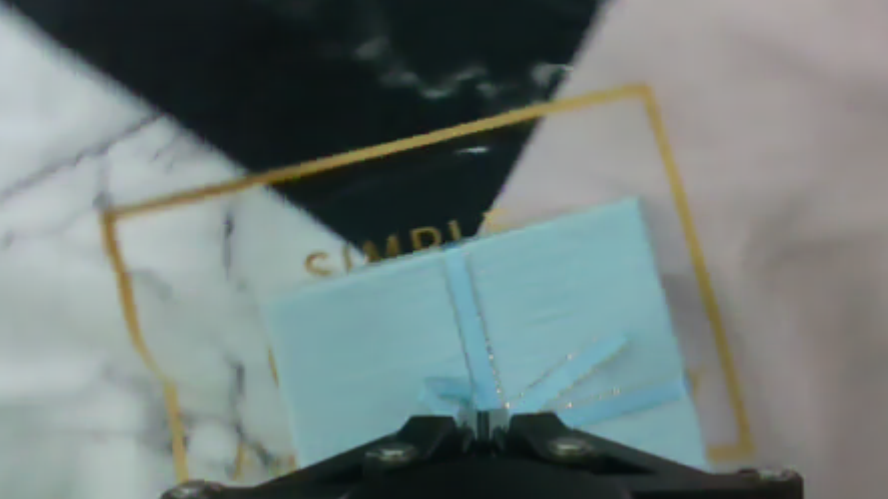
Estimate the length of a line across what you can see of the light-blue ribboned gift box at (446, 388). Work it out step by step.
Physical size ≈ 15.0 cm
Edges: (292, 428), (671, 332)
Size in pixels = √((671 − 292)² + (428 − 332)²) = 391 px
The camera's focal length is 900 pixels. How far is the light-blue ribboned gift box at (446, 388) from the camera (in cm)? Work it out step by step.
Distance from the camera = focal length × physical size / size in pixels = 900 × 15.0 / 391 = 34.5 cm
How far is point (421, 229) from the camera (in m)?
0.417
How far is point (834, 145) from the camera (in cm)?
42.3
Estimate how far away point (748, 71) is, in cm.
42.1
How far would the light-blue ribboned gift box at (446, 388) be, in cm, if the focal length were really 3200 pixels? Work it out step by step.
Distance from the camera = focal length × physical size / size in pixels = 3200 × 15.0 / 391 = 122.8 cm
